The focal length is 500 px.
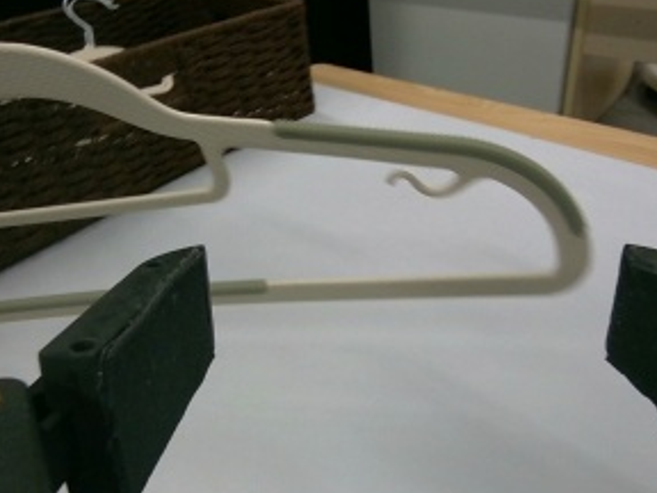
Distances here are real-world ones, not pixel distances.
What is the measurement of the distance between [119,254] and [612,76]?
1.738 m

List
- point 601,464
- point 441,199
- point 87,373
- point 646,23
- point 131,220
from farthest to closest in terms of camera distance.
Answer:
point 646,23 → point 131,220 → point 441,199 → point 601,464 → point 87,373

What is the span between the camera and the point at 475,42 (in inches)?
58.68

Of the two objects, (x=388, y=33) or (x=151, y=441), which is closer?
(x=151, y=441)

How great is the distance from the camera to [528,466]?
22.0 centimetres

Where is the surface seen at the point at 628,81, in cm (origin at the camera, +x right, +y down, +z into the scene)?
(112.5, -62.1, 175.9)

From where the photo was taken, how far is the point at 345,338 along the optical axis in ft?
0.972

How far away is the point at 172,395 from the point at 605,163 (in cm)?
41.5

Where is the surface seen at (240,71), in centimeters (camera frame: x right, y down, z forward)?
(-8.2, -16.5, 47.3)

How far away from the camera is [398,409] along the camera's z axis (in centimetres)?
25.4

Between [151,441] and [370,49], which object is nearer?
[151,441]

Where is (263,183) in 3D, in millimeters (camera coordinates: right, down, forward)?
(-58, -57, 453)

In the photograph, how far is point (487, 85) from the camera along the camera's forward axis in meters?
1.550

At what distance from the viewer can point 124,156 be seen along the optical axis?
0.431m

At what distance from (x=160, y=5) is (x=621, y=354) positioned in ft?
2.283

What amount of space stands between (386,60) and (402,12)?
0.603 ft

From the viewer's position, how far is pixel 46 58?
0.565 ft

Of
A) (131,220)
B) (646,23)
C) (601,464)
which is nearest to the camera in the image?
(601,464)

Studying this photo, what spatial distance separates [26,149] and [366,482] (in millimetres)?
337

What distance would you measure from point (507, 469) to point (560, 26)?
1411mm

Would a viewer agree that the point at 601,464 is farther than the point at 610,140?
No

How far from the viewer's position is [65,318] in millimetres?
351

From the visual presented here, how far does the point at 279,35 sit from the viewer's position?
485 millimetres
